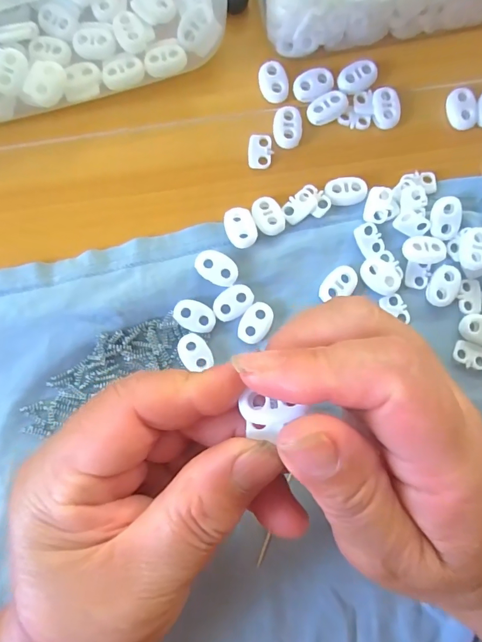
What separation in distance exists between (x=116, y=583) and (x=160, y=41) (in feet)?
0.788

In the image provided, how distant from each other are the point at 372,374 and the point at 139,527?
0.259ft

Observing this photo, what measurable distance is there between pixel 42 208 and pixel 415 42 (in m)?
0.225

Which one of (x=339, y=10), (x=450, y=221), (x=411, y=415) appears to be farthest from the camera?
(x=450, y=221)

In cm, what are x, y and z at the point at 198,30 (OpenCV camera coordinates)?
(-2.2, -14.9, 21.8)

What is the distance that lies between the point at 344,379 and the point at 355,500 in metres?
0.034

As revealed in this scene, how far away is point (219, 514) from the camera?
120 millimetres

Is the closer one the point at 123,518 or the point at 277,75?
the point at 123,518

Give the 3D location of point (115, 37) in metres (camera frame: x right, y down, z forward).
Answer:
(-0.064, -0.146, 0.219)

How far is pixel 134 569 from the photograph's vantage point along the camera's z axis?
0.119m

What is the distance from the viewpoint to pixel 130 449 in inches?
4.75

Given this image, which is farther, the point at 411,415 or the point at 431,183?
the point at 431,183

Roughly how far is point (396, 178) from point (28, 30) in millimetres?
208

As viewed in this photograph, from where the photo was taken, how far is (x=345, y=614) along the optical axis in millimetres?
218

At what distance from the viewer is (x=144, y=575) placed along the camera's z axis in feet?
0.392

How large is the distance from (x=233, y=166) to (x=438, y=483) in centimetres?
18.5

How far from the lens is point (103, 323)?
21.8cm

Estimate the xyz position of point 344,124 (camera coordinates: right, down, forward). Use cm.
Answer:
(5.7, -10.7, 23.2)

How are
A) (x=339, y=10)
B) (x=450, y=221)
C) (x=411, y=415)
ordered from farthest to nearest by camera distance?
(x=450, y=221)
(x=339, y=10)
(x=411, y=415)

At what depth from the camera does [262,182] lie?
233mm

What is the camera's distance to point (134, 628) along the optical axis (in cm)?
12.0

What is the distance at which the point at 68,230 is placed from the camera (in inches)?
9.18
